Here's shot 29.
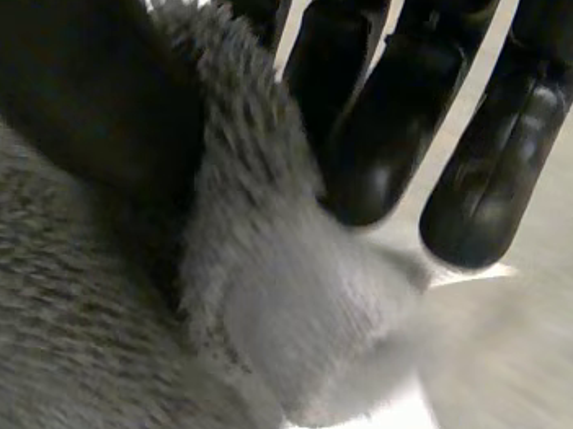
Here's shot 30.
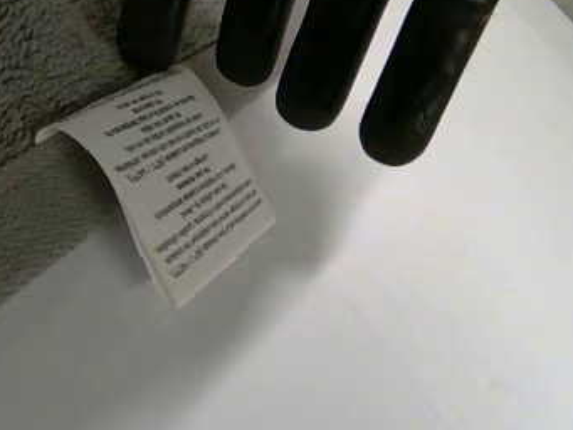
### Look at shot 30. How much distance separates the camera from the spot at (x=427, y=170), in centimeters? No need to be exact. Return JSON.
{"result_cm": 22}

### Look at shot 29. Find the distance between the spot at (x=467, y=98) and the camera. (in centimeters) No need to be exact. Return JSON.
{"result_cm": 65}

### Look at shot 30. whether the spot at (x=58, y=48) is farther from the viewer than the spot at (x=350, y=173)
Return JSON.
{"result": false}

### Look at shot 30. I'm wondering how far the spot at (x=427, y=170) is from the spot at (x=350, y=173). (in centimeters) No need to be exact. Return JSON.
{"result_cm": 4}

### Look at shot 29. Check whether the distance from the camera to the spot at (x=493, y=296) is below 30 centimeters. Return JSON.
{"result": false}

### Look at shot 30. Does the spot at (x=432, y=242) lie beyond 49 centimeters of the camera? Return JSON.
{"result": false}

